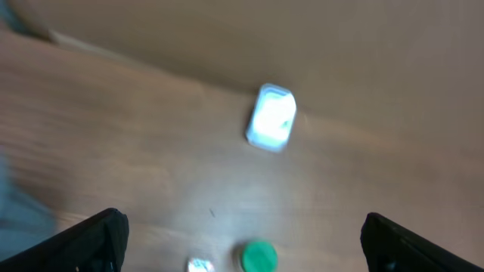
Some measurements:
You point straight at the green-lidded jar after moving 3 centimeters to the right and 32 centimeters down.
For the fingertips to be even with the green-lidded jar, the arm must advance 23 centimeters.
